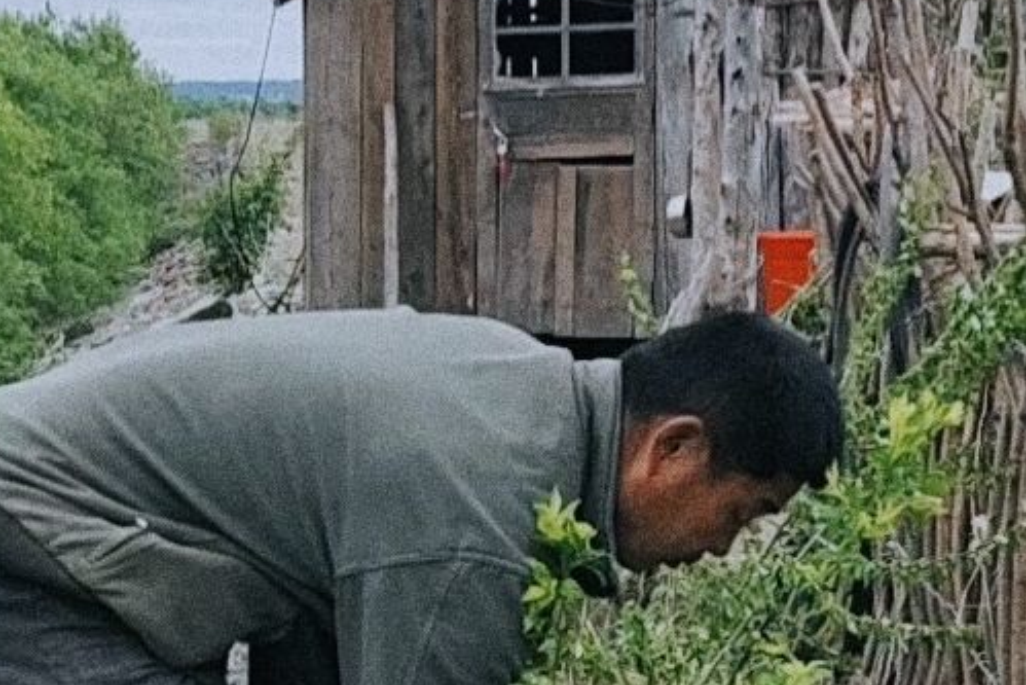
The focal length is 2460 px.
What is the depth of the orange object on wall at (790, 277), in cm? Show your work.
Edges: (779, 229), (779, 316)
Actual span ≈ 28.8 cm
Apparent span = 316 - 229 = 87 px
Distance = focal length × actual span / apparent span = 2460 × 28.8 / 87 = 814.3 cm
